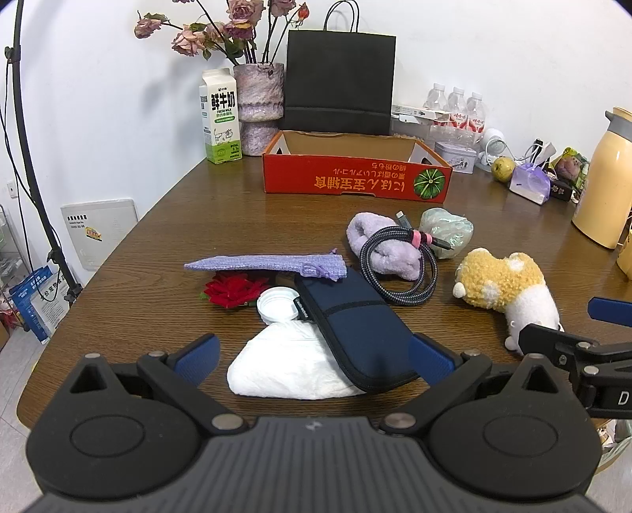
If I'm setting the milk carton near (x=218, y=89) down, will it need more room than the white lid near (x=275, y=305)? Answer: yes
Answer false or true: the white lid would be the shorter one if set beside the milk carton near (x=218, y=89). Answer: true
